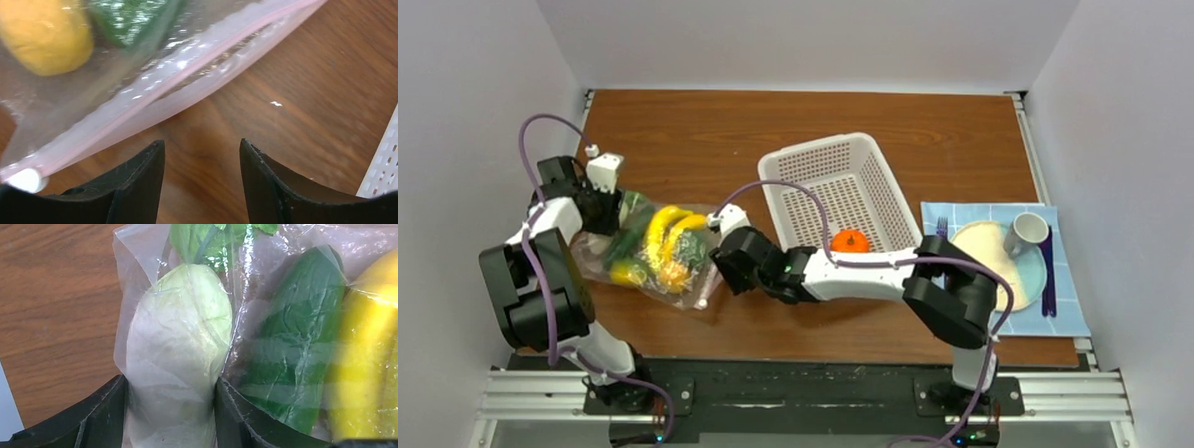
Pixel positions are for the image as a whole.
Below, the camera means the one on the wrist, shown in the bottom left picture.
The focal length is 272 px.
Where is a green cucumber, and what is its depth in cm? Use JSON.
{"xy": [294, 356], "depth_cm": 14.0}
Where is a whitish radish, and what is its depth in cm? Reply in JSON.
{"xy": [179, 328], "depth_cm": 12.4}
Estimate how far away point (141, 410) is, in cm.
13.5
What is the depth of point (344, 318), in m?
0.137
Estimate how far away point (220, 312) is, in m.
0.129
